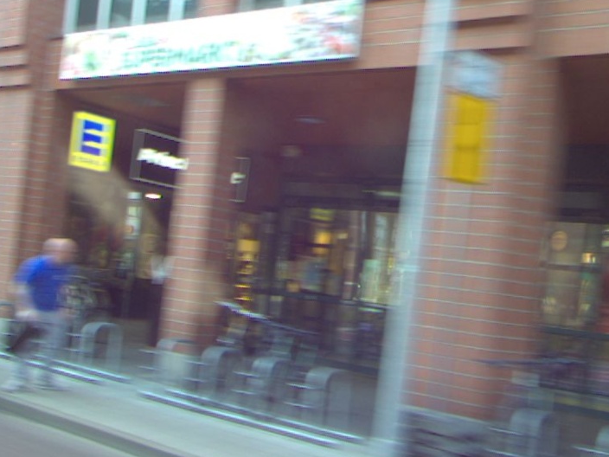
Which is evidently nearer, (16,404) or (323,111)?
(16,404)

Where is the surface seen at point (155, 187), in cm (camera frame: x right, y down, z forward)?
(-249, -64, 1432)

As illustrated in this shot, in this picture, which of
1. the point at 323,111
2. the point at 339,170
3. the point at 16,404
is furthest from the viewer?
the point at 339,170

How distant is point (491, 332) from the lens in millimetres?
7664

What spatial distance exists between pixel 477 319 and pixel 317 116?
488 cm

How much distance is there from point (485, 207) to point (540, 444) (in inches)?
83.2

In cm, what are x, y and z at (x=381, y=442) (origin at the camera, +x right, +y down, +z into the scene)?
(76, 206, 839)

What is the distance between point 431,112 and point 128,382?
506 centimetres

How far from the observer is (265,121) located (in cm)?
1273

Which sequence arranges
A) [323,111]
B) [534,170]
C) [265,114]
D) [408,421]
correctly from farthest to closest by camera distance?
[265,114]
[323,111]
[534,170]
[408,421]

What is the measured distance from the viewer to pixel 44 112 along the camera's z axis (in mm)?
12544

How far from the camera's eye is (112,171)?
44.6 feet

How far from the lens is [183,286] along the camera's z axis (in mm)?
10428

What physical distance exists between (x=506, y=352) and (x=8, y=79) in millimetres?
8460

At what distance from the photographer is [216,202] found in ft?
34.3

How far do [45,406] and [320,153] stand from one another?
23.8 feet

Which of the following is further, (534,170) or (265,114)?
(265,114)

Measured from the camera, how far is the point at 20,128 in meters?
12.5

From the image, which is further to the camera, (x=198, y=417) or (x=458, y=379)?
(x=198, y=417)

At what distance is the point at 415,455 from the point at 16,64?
27.4 feet

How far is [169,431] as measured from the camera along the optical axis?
7854 millimetres

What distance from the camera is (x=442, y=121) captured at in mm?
8079

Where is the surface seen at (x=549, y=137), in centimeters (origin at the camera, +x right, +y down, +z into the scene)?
(227, -80, 799)
